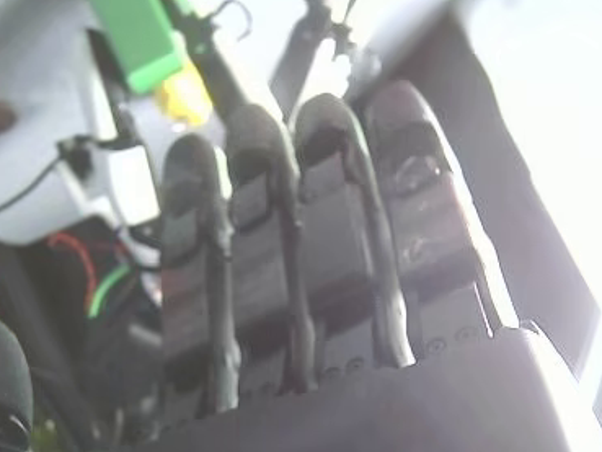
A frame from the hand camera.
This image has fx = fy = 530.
The depth of the surface at [570, 276] is 0.686 m.
The range offset of the surface at [557, 56] beyond the surface at [38, 36] is 0.260 m.
From where the picture was taken, the surface at [586, 77] is about 0.554 m away.
The distance from the camera to the surface at [454, 46] is 0.697 m.
